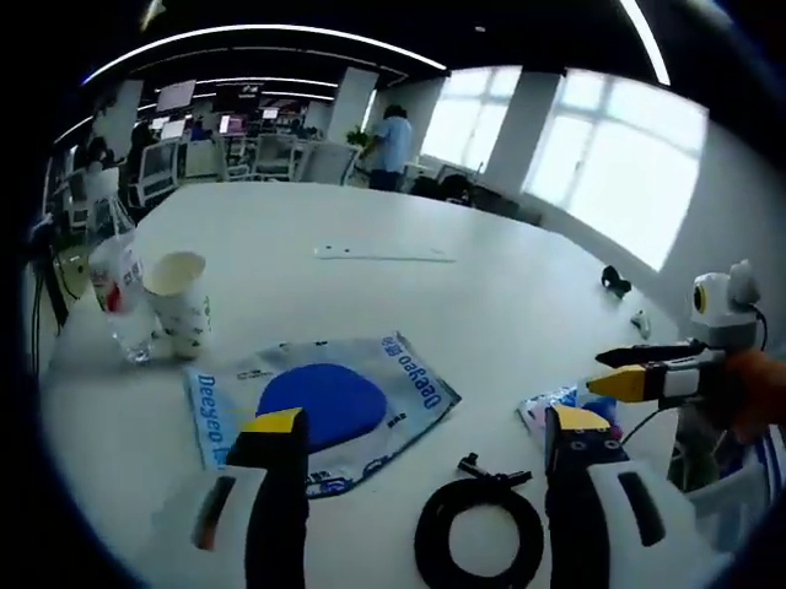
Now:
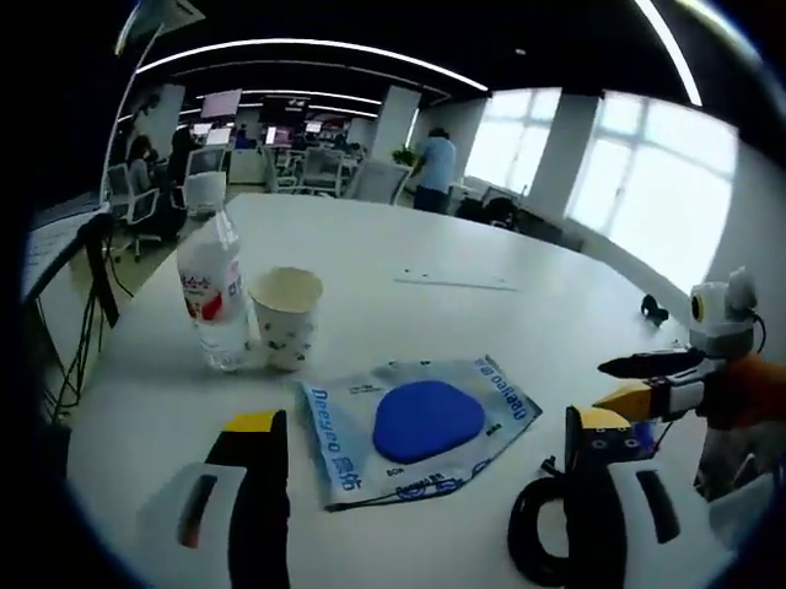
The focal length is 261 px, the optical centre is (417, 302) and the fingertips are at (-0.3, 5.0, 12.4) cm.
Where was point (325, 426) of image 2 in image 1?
[208, 414]
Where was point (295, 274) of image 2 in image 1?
[181, 256]
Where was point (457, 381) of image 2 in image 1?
[356, 363]
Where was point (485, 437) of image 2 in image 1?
[386, 429]
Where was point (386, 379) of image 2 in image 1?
[275, 363]
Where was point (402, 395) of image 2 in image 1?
[290, 380]
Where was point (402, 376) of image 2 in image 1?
[293, 359]
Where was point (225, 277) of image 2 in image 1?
[119, 267]
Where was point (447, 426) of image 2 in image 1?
[339, 415]
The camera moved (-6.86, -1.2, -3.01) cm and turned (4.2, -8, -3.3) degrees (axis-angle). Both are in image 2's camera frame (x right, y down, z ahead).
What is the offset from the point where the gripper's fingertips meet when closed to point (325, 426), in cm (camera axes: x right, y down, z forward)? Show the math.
In image 1: (208, 414)
Lens distortion: too large to triangulate
Estimated depth ≈ 17.6 cm
Right of the camera ≈ -7.1 cm
Down from the camera ≈ 9.6 cm
From the fingertips = (right, down, depth) - fingertips = (-7.1, 9.6, 17.6) - (-0.3, 5.0, 12.4) = (-6.8, 4.6, 5.2) cm
Between the fingers? no
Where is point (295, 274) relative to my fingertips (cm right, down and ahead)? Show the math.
In image 1: (181, 256)
Lens distortion: too large to triangulate
Estimated depth ≈ 22.8 cm
Right of the camera ≈ -11.7 cm
Down from the camera ≈ -2.7 cm
From the fingertips = (right, down, depth) - fingertips = (-11.7, -2.7, 22.8) - (-0.3, 5.0, 12.4) = (-11.4, -7.7, 10.4) cm
Between the fingers? no
